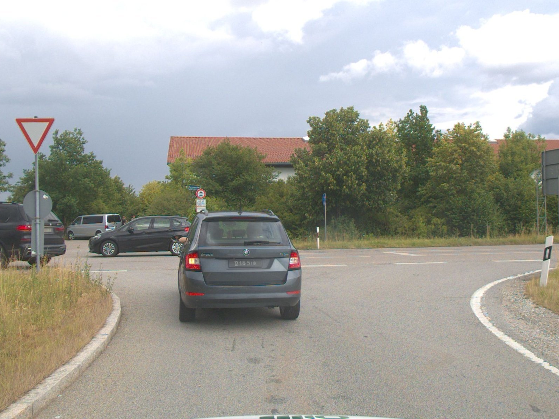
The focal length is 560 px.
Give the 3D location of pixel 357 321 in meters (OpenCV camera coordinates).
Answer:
(1.08, 1.46, 7.76)

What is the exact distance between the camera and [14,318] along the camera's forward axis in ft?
21.2

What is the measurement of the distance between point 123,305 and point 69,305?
5.37 ft

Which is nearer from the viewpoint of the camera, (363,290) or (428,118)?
(363,290)

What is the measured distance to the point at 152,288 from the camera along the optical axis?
11.1m

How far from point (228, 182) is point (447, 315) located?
34.9 meters

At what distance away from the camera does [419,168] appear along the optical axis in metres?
42.9

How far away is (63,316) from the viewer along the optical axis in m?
6.97

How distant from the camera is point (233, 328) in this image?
6.93 metres

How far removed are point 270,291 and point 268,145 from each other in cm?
5426

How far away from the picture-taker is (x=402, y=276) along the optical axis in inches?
497

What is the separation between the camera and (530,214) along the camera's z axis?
36431 mm

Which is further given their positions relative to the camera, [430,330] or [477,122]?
[477,122]

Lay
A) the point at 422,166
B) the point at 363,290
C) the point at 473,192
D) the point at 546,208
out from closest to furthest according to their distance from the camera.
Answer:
the point at 363,290
the point at 473,192
the point at 546,208
the point at 422,166

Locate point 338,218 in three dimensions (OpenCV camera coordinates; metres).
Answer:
(3.66, 0.50, 35.18)

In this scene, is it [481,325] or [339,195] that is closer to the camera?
[481,325]

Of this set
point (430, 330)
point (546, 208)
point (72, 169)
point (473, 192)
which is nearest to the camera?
point (430, 330)

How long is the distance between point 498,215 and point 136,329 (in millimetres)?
33679

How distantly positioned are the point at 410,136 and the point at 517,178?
893 cm

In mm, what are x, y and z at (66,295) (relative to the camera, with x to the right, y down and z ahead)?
(-3279, 1270, 8676)

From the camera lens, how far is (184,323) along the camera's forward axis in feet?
23.3

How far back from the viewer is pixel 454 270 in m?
13.9

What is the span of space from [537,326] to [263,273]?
3761 millimetres
